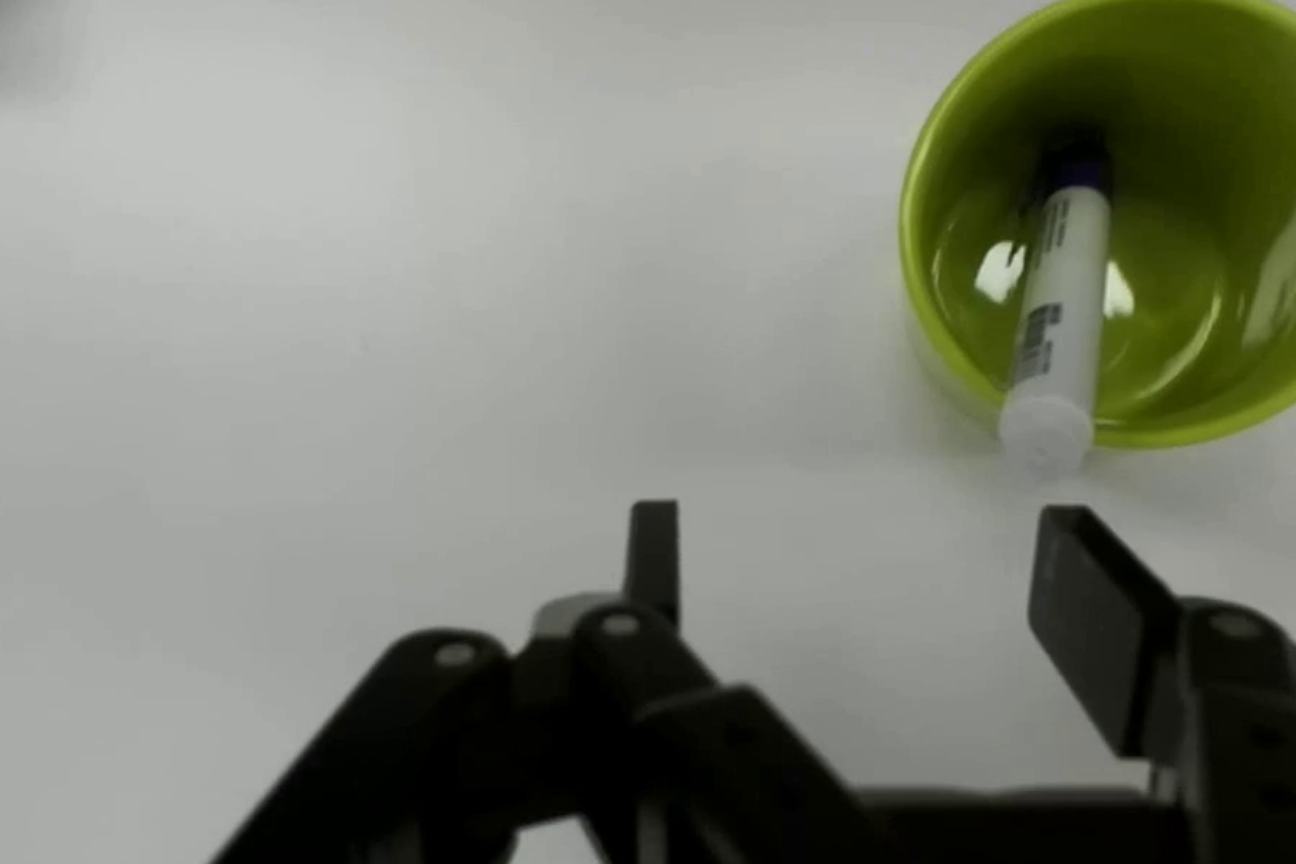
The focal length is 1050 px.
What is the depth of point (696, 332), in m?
0.306
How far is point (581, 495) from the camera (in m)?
0.313
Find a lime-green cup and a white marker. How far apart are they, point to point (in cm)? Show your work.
Lime-green cup: pixel (1276, 106), depth ≈ 20.3 cm
White marker: pixel (1064, 284), depth ≈ 19.9 cm
Offset across the image ≈ 5.5 cm
Depth offset = 20.3 − 19.9 = 0.4 cm
Distance = √(offset across the image² + depth offset²) = √(5.5² + 0.4²) = 5.5 cm
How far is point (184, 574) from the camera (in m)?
0.343
